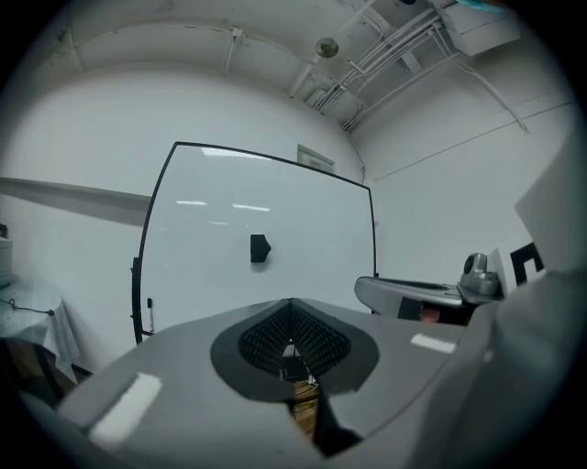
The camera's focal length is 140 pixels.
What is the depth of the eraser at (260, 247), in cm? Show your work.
Physical size: about 10.7 cm
Endpoints: (260, 234), (260, 262)
Size in pixels = 262 - 234 = 28 px
Depth = focal length * physical size / size in pixels = 140 * 10.7 / 28 = 53.5 cm
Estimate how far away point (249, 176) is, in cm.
60.2
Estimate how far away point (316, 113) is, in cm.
143.6
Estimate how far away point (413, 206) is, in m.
1.053
